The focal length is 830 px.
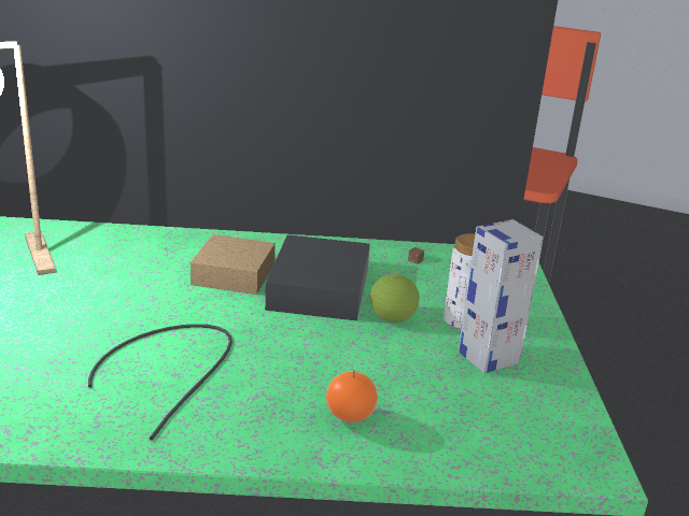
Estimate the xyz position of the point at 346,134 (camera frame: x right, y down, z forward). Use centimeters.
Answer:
(0.3, -26.0, 174.0)

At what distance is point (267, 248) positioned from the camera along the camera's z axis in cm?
147.0

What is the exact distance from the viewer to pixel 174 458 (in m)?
1.023

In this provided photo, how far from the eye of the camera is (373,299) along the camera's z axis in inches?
52.48

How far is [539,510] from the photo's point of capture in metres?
1.020

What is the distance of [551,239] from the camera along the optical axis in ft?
9.110

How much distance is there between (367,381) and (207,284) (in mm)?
434

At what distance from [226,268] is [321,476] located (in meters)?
0.492

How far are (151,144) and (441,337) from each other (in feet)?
2.623

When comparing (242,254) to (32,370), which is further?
(242,254)

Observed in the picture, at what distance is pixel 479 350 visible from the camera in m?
1.237

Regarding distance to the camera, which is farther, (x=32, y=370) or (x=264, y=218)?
(x=264, y=218)

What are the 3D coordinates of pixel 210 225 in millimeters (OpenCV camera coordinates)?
(-298, -73, 1834)

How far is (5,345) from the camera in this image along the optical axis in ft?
4.011

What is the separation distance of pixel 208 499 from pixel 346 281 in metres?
0.727

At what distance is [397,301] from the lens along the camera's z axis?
1.312m

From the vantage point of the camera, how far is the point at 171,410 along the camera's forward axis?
3.612 ft

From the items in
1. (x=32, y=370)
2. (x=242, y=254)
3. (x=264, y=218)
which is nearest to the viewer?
(x=32, y=370)

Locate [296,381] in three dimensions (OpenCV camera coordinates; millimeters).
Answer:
(-69, 177, 1189)

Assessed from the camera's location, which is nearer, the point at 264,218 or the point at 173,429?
the point at 173,429

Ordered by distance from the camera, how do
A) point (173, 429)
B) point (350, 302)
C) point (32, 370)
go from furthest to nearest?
point (350, 302) → point (32, 370) → point (173, 429)

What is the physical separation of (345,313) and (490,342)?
10.03 inches

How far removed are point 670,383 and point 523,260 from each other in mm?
1384
